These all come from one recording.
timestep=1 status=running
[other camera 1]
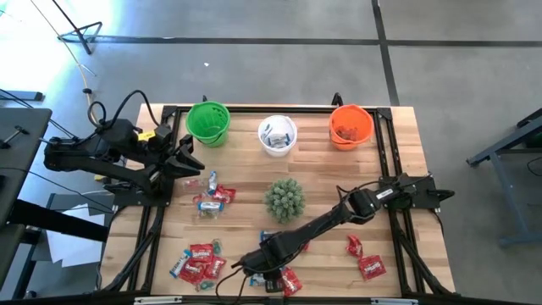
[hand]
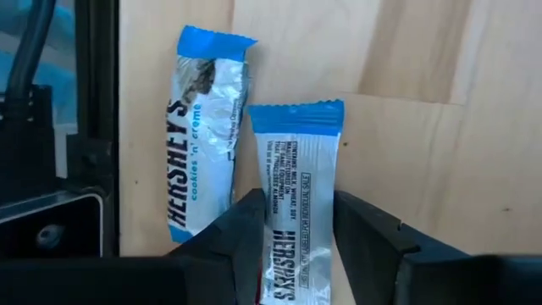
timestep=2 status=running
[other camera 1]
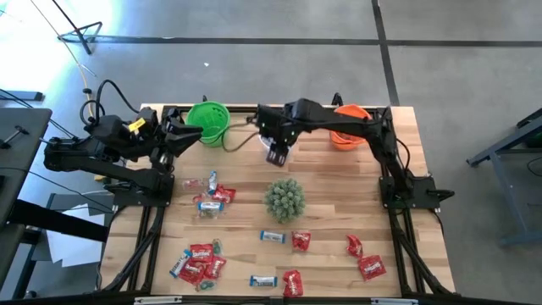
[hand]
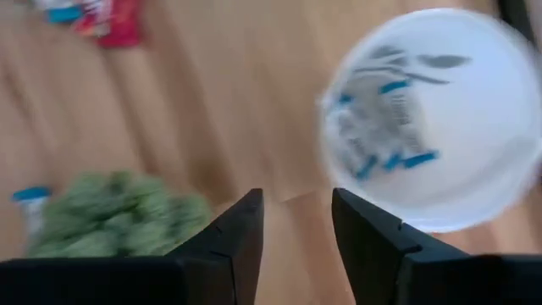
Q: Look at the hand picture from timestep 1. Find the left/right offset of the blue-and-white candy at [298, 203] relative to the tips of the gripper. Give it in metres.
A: 0.003 left
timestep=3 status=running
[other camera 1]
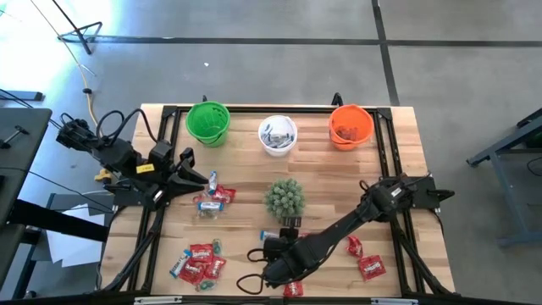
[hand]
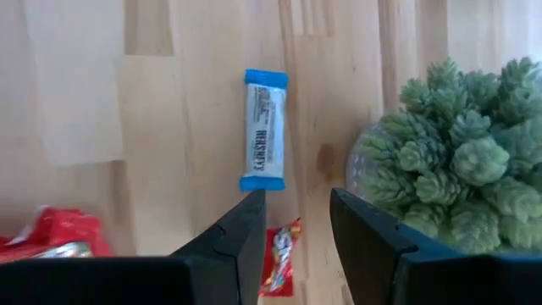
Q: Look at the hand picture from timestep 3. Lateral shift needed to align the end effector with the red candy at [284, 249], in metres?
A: 0.005 left
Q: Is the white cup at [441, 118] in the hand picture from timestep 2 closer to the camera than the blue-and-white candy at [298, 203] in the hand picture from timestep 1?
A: Nope
